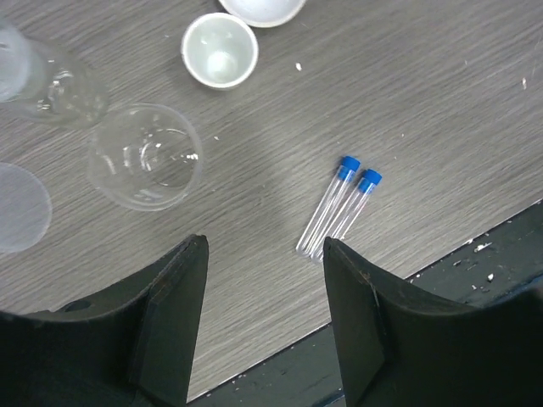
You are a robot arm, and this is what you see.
Q: Which is positioned farther from the gripper's fingertips, the smaller dish at x=259, y=13 or the bottle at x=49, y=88?
(A) the bottle (B) the smaller dish
A: (B) the smaller dish
Q: Lateral avoidance of the blue cap at x=372, y=177: which direction should the gripper move?
(A) right (B) left
A: (B) left
Q: In the image, to move the smaller dish at x=259, y=13 to the blue cap at x=372, y=177, is the direction down or up?
(A) up (B) down
A: (B) down
Q: Does the blue cap at x=372, y=177 have to move farther from or closer to the camera to get to the bottle?
(A) farther (B) closer
A: (B) closer
